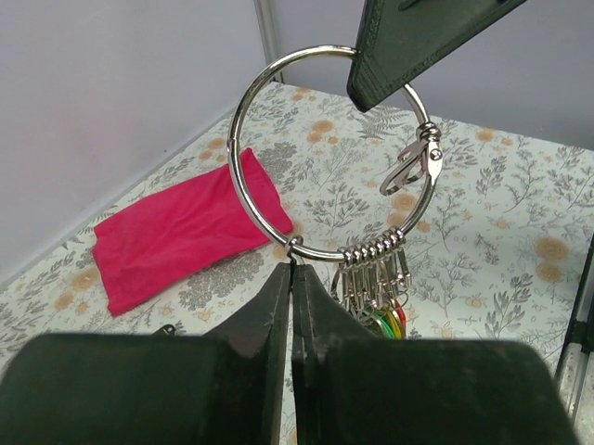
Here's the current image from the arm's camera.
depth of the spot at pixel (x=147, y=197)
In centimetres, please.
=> 62.4
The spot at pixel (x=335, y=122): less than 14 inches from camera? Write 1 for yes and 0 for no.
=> 0
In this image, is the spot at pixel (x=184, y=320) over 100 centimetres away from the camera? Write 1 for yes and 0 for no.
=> 0
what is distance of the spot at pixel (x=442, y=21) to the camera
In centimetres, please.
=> 13.0
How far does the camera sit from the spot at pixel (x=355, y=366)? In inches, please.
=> 1.2
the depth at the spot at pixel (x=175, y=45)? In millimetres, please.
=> 690
